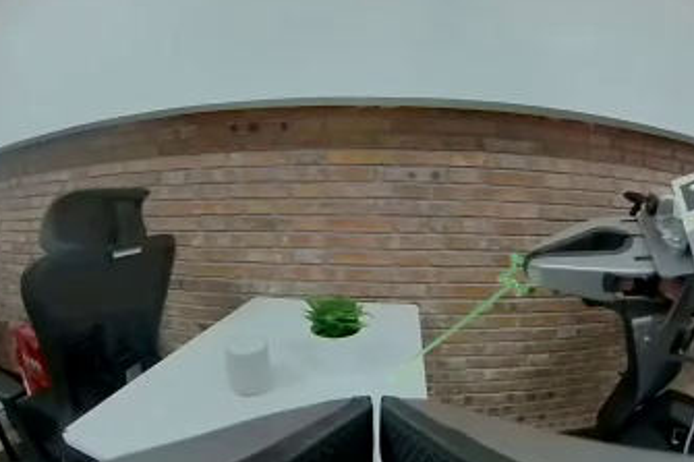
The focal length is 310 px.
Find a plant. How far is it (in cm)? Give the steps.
Position in the image: (336, 318)
Edge pixels: (307, 316), (365, 316)
Size in pixels = 365 - 307 = 58 px
Actual size ≈ 12.2 cm
Distance from the camera = focal length × actual size / size in pixels = 310 × 12.2 / 58 = 65.2 cm
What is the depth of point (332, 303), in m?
0.672
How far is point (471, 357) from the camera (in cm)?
115.1
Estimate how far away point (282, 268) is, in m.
1.132
